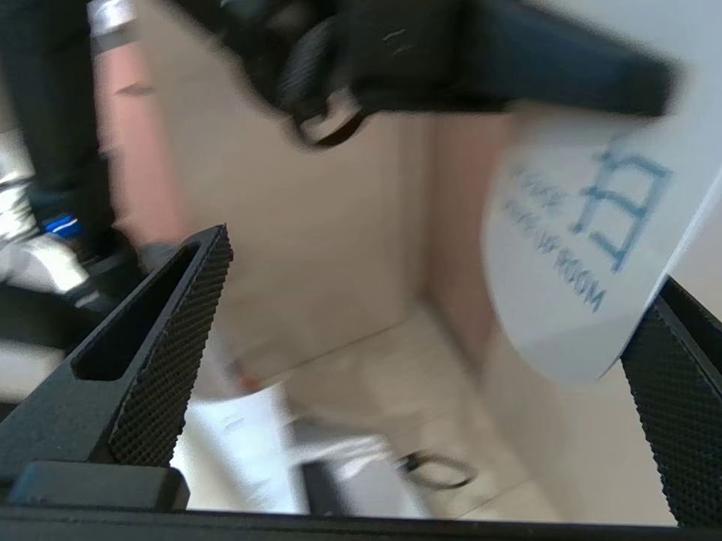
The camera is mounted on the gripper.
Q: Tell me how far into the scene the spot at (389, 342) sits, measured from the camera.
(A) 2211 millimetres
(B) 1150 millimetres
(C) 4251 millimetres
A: B
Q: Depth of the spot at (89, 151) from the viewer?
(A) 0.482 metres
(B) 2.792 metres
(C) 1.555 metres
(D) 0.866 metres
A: A
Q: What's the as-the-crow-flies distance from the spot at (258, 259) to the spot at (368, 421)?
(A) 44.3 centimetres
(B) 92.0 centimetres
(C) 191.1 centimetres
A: A
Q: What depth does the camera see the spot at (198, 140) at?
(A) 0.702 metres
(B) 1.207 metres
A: A
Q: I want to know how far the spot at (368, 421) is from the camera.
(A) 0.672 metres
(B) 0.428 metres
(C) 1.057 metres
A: C
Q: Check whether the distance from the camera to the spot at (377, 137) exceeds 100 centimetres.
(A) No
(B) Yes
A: A
